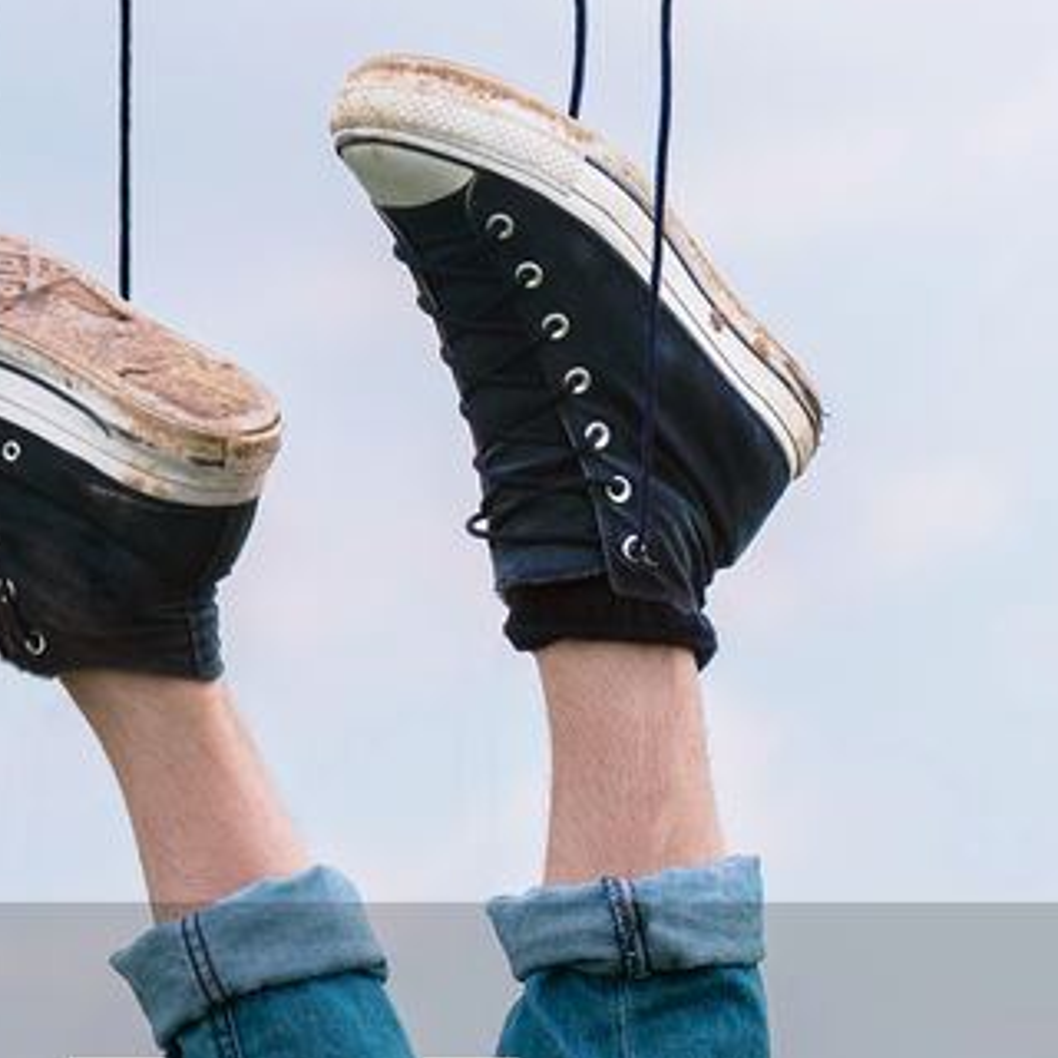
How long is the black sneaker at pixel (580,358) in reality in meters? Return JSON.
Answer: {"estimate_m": 0.32}
